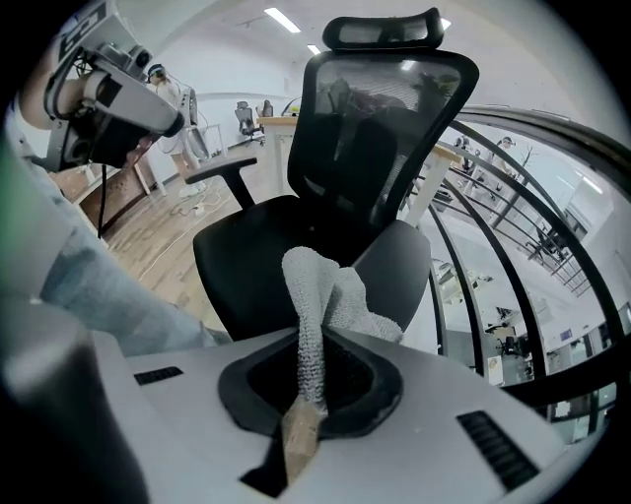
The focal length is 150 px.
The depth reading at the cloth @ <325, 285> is 11.8 centimetres.
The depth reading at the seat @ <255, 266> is 37.2 centimetres.
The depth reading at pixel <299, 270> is 11.3 centimetres.
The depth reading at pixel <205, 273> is 34.3 centimetres.
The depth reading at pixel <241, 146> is 329.5 centimetres.
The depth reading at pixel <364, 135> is 32.0 centimetres.
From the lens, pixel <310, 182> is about 50.4 centimetres away.
